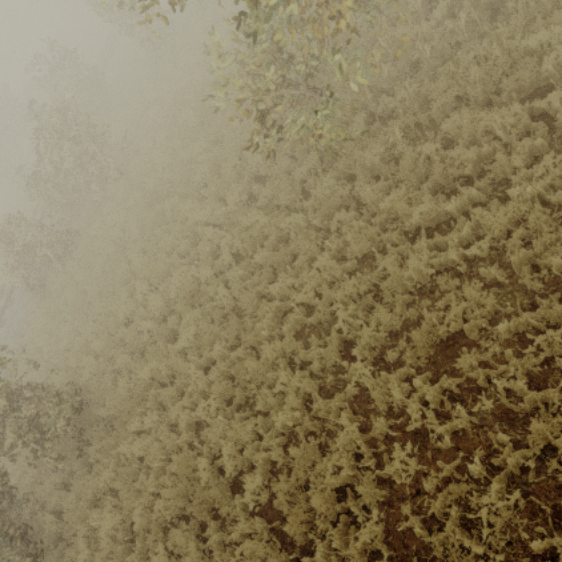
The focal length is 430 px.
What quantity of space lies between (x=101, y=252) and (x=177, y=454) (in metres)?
9.83

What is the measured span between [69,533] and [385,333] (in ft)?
26.6

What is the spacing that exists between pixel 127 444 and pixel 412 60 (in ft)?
34.2

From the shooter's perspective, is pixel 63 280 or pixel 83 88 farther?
pixel 83 88

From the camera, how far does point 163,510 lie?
740cm

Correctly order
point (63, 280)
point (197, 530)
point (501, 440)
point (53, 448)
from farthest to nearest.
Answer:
point (63, 280), point (53, 448), point (197, 530), point (501, 440)

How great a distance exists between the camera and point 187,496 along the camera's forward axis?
769 centimetres

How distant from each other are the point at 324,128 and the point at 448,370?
164 inches

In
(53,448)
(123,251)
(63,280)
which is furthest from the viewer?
(63,280)

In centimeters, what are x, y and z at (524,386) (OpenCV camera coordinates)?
(283, 127, 538)

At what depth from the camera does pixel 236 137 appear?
13066mm

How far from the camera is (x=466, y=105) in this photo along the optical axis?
336 inches

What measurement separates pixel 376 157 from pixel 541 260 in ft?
11.6

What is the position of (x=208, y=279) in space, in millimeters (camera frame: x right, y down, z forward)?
(-1806, -37, 10287)

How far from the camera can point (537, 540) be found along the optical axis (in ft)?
15.8

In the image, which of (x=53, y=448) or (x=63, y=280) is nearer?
(x=53, y=448)

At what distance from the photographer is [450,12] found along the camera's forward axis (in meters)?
9.83

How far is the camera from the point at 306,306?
8406 mm

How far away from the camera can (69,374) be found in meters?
12.5

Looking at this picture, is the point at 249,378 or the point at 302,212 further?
the point at 302,212

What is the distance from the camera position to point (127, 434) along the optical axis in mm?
9387

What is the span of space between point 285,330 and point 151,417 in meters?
3.77

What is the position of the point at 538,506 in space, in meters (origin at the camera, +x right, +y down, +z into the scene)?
(2.83, 2.52, 4.97)
